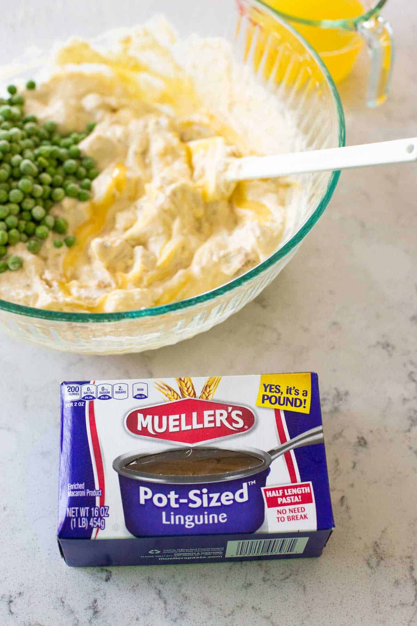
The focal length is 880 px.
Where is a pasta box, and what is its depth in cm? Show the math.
Location: (193, 470)
Edge pixels: (59, 475), (326, 464)
Apparent size = √((326 − 59)² + (475 − 464)²) = 267 px
Actual size ≈ 14.2 cm
Distance from the camera = focal length × actual size / apparent size = 880 × 14.2 / 267 = 46.8 cm
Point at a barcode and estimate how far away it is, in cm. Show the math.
Location: (266, 547)
Edge pixels: (226, 550), (306, 544)
Apparent size = √((306 − 226)² + (550 − 544)²) = 80 px
Actual size ≈ 4.3 cm
Distance from the camera = focal length × actual size / apparent size = 880 × 4.3 / 80 = 47.3 cm
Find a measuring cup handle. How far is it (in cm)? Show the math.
Location: (378, 57)
Edge pixels: (377, 15), (379, 104)
Apparent size = √((379 − 377)² + (104 − 15)²) = 89 px
Actual size ≈ 6.0 cm
Distance from the camera = focal length × actual size / apparent size = 880 × 6.0 / 89 = 59.3 cm
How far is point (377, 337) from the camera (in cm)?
58.0
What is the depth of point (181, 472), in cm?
47.0
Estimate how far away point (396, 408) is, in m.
0.553
